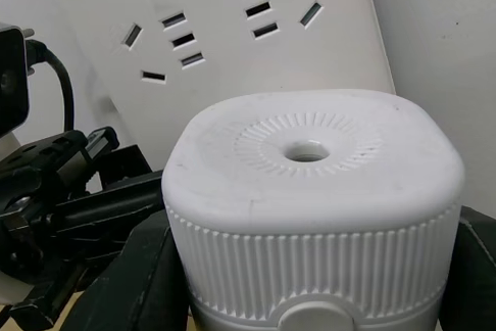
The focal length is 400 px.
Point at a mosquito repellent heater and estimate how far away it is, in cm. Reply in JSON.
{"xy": [313, 222], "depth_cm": 6.0}
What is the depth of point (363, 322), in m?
0.067
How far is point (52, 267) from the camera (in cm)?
13.2
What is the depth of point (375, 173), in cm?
6.8
